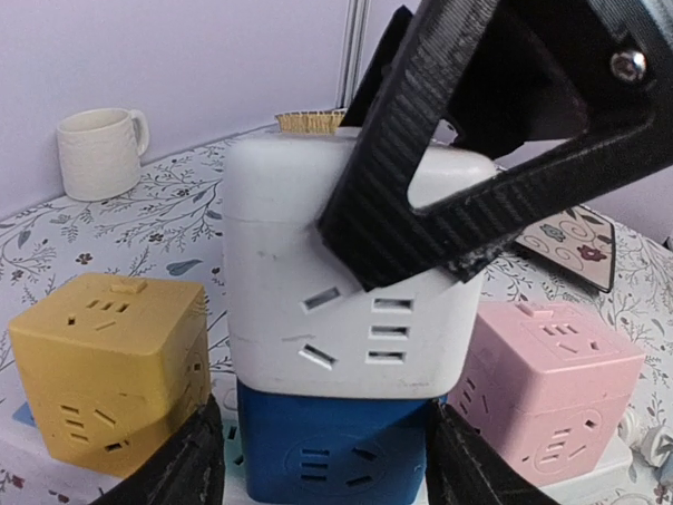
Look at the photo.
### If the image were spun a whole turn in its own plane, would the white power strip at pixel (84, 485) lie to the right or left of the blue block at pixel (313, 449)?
left

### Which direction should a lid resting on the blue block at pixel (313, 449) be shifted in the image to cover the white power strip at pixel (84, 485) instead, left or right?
left

